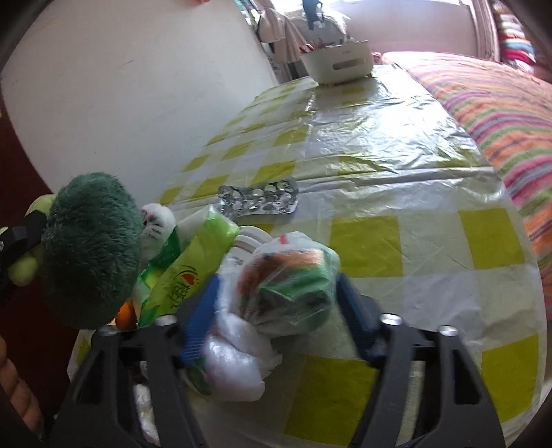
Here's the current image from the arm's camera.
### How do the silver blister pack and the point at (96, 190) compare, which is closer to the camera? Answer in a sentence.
Of the two, the silver blister pack and the point at (96, 190), the one nearest the camera is the point at (96, 190).

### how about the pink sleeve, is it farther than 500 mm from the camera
This image doesn't seem to have a pink sleeve in it.

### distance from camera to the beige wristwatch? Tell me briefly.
I can't spot any beige wristwatch.

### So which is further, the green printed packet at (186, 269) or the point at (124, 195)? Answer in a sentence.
Seen from the camera, of the green printed packet at (186, 269) and the point at (124, 195) the further one is the green printed packet at (186, 269).

